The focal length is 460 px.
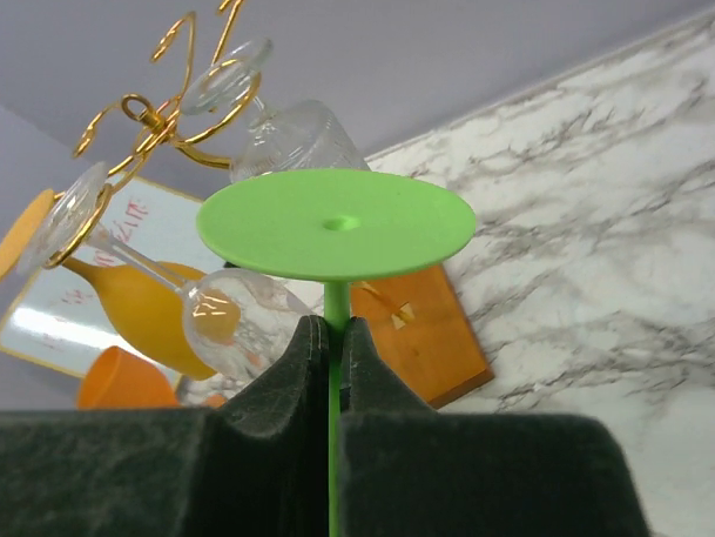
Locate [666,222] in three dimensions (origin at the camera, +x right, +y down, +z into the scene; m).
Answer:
(0.266, -0.039, 0.392)

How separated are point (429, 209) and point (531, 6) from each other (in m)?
0.53

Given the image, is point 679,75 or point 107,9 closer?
point 679,75

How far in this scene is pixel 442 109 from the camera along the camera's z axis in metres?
0.67

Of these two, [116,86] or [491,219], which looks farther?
[116,86]

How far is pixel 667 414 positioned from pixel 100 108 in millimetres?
882

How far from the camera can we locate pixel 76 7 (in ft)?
2.03

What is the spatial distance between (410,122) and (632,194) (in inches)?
14.15

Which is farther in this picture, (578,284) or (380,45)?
(380,45)

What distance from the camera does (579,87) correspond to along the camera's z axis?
1.798 ft

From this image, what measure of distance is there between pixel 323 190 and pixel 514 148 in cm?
47.8

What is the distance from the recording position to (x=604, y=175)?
1.503 ft

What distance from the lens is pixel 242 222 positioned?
0.395ft

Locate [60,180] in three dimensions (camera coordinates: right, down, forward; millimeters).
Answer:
(-562, -167, 861)

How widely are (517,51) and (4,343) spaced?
0.83 meters

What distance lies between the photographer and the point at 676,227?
0.39 meters

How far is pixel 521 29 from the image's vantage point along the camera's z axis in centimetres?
55.6

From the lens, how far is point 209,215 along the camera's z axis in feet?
0.40

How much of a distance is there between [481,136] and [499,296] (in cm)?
25.6

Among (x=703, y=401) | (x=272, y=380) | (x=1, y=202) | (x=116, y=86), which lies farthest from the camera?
(x=1, y=202)

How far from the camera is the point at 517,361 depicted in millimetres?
409

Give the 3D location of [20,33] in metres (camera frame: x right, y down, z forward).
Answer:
(-0.499, -0.348, 0.673)

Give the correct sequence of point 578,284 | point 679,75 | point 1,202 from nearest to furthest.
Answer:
1. point 578,284
2. point 679,75
3. point 1,202
